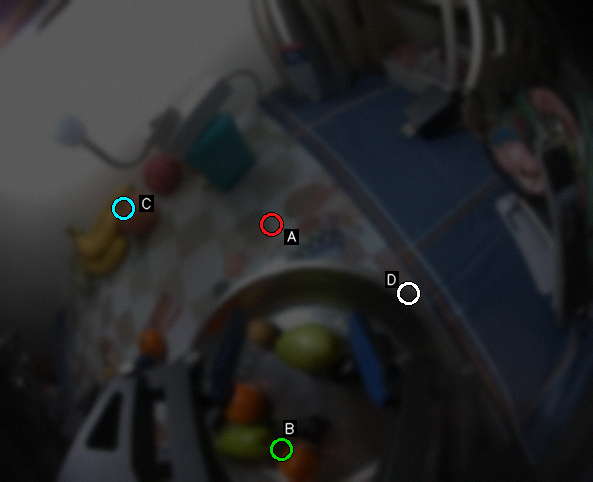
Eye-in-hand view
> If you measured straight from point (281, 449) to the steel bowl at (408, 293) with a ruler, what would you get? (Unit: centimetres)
They're about 18.3 centimeters apart.
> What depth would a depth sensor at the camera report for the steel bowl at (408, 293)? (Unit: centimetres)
Approximately 14.8 centimeters.
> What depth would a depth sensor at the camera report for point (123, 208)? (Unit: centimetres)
That's 31.0 centimeters.
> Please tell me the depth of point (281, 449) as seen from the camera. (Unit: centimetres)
I'd say 15.7 centimeters.
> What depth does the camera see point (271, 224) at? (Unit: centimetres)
About 25.1 centimeters.
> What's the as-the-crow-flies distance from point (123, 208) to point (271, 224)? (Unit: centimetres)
I get 28.3 centimeters.
